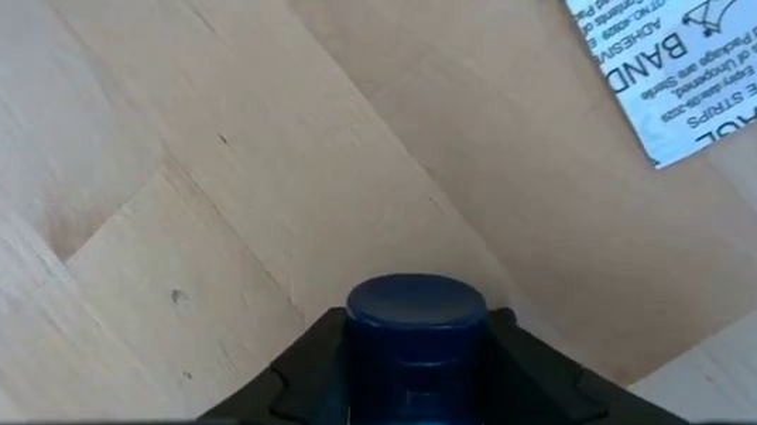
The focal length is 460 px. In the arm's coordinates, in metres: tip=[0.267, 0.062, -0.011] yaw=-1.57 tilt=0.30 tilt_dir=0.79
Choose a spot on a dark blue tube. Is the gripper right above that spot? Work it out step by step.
Dark blue tube: pixel (415, 329)
Spot straight below the gripper: (414, 330)
Offset right in the image ≈ 0.003 m
Offset up in the image ≈ 0.008 m
Image right, in the arm's axes = (cos(yaw), sin(yaw)) = (cos(-1.57), sin(-1.57)) = (0.001, -1.000)
Image up, in the arm's axes = (-sin(yaw), cos(yaw)) = (1.000, 0.001)
Move = offset right × image right + offset up × image up = 0.003 × (0.001, -1.000) + 0.008 × (1.000, 0.001) = (0.008, -0.003) m
Goal = tip + move = (0.267, 0.062) + (0.008, -0.003) = (0.275, 0.059) m
Length of the move = √(0.008² + (-0.003)²) = 0.009 m
Lined up (within 0.02 m)? 0.009 < 0.02, so yes
